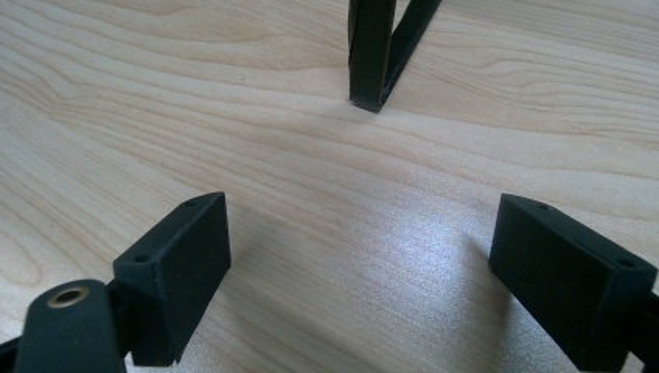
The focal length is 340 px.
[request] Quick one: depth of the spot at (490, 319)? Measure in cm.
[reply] 12.0cm
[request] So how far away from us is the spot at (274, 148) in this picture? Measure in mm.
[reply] 158mm
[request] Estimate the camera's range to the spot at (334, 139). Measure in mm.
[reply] 159mm
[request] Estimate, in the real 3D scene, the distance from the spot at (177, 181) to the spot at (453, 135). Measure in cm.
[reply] 12.7cm
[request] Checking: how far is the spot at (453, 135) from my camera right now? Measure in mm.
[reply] 157mm
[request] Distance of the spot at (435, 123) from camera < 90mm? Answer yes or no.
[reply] no
